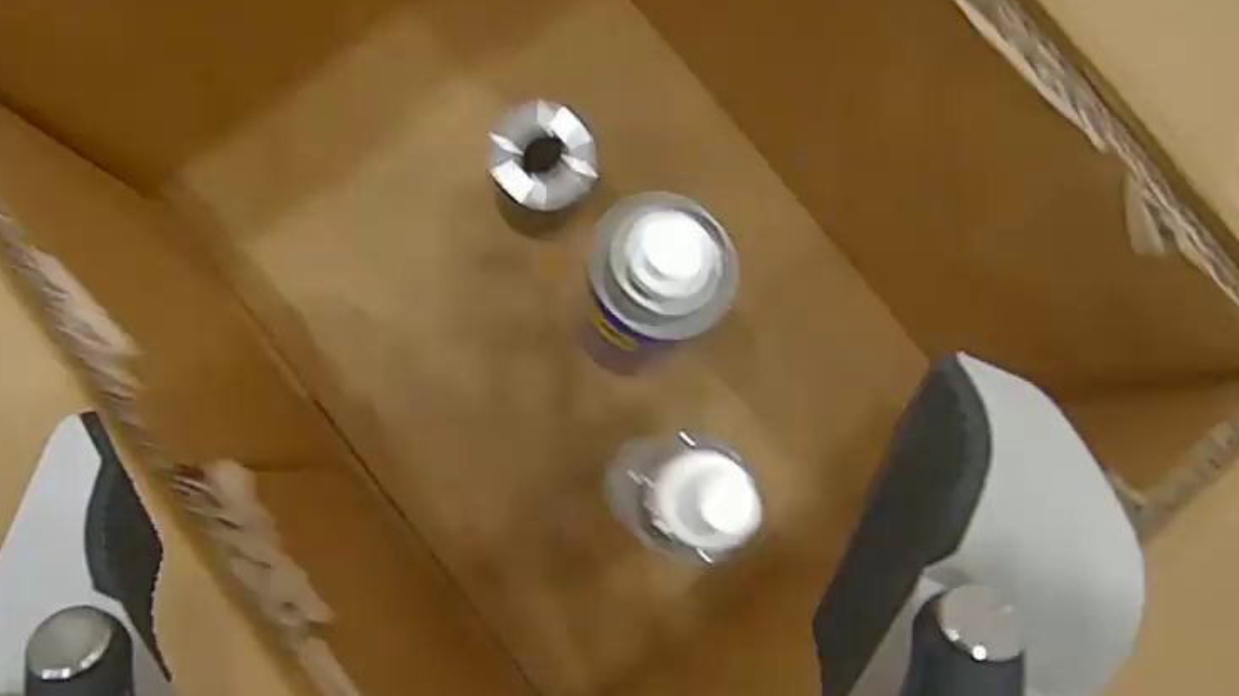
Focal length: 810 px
grip width for the metal cylinder at (668, 261)	44 mm.
the metal cylinder at (668, 261) depth (from camera)	229 mm.
